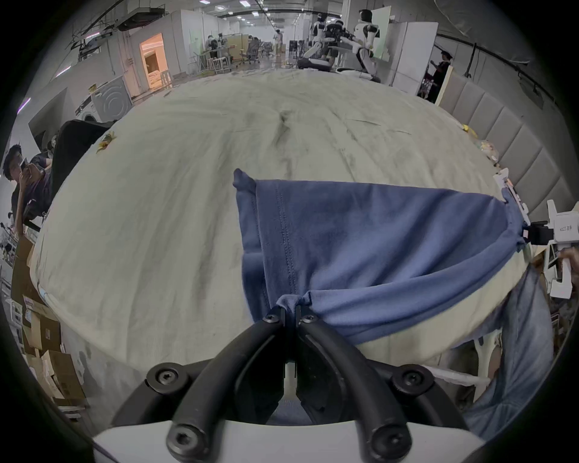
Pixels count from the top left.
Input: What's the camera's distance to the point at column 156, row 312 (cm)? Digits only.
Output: 11.1
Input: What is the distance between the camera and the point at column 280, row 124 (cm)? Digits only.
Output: 24.2
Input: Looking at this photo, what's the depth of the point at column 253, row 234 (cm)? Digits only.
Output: 14.8
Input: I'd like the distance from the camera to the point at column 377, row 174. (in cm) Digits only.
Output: 19.5
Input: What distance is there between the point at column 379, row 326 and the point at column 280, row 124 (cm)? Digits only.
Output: 29.4
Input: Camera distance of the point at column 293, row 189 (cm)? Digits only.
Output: 16.3
